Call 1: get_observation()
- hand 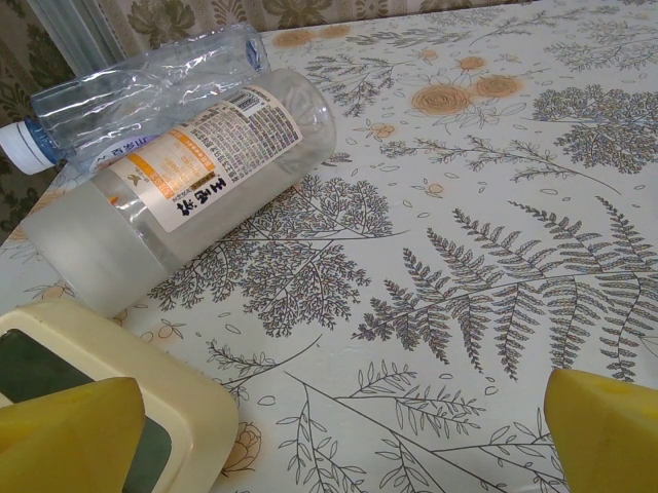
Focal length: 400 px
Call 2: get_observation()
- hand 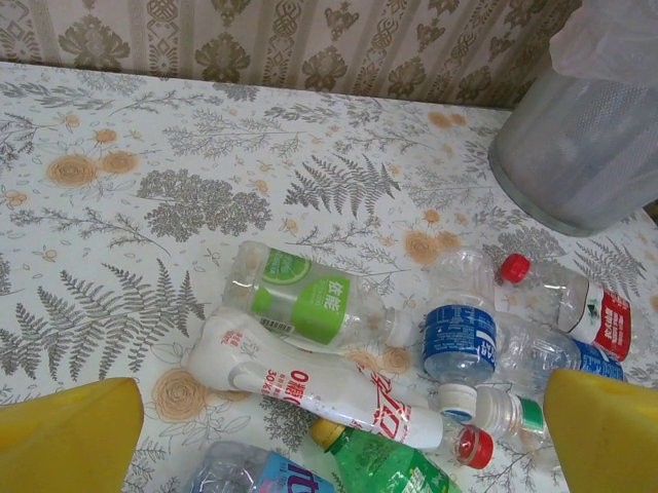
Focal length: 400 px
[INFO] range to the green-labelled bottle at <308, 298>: 316 mm
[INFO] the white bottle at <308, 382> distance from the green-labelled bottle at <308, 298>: 68 mm
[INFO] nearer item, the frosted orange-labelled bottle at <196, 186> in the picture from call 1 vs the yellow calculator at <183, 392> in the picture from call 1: The yellow calculator
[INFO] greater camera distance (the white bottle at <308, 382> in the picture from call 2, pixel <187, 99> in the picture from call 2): Pixel <187, 99> in the picture from call 2
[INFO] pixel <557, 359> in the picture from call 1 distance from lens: 155 mm
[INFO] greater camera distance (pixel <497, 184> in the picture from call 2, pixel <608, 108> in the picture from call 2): Pixel <497, 184> in the picture from call 2
